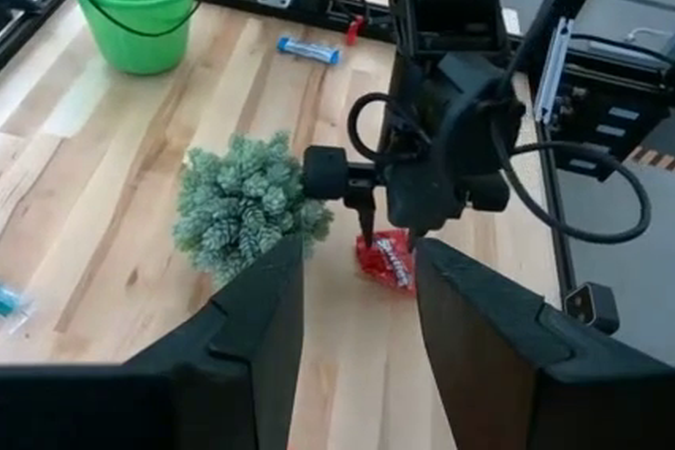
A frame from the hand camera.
> Would a 80 centimeters advance of the TCP along its approach vector fall short of the potted plant at <249, 202>? (yes/no)
no
> How far should the hand move laterally to line up with the potted plant at <249, 202>? A rough figure will do.
left 7 centimeters
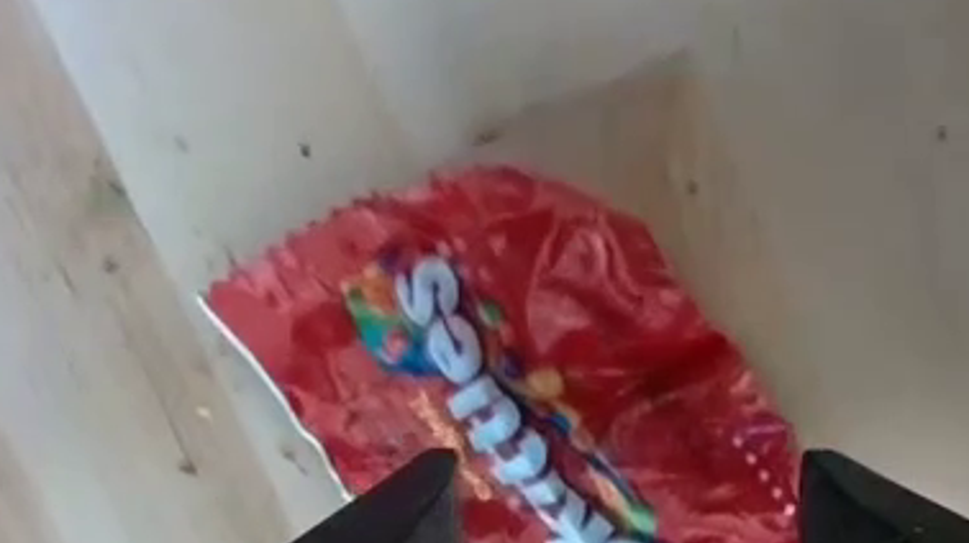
> Would a 2.6 centimeters advance of the TCP along its approach vector fall short of the red candy packet at <501, 436>? (yes/no)
no
> How far should the hand move laterally to line up with the red candy packet at <501, 436>? A rough figure will do.
left 2 centimeters
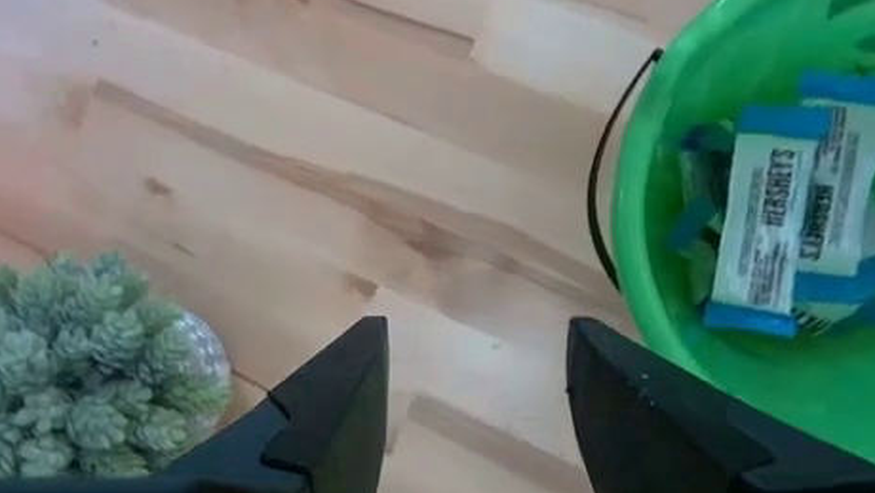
> Would a 30 centimeters advance of the TCP along its approach vector fall short of the green bucket at <818, 195>? (yes/no)
no
> How far should the hand move laterally to line up with the green bucket at <818, 195>? A rough figure will do.
right 14 centimeters
